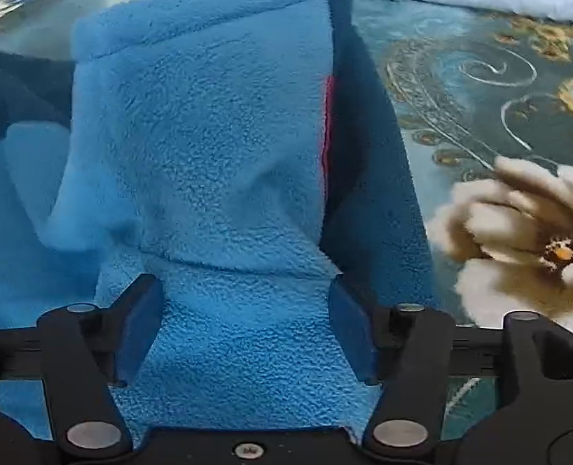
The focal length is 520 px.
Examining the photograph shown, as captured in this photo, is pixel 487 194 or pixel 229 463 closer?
pixel 229 463

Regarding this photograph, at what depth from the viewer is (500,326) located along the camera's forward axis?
24.5cm

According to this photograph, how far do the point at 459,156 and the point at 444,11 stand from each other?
0.289 m

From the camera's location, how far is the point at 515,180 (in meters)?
0.326

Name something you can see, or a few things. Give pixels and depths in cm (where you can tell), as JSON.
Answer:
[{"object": "bed", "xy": [559, 124], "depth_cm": 37.2}, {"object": "blue fleece garment", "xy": [216, 138]}]

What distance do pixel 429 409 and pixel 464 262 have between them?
0.740 feet

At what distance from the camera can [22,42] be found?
21.94 inches

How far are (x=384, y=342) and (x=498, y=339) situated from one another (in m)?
0.021

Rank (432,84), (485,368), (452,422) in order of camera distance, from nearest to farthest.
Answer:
1. (485,368)
2. (452,422)
3. (432,84)

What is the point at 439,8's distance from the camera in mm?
552

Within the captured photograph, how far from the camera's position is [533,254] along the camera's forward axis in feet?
0.909

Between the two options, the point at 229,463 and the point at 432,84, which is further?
the point at 432,84

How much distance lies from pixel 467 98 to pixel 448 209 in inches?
5.64

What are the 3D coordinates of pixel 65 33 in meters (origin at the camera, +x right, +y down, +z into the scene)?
(-0.271, -0.239, 0.565)

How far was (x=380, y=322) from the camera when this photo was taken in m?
0.099

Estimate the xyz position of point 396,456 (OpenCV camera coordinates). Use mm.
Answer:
(13, 27, 58)

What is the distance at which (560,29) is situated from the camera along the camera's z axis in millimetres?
509

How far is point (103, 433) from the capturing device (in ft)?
0.193
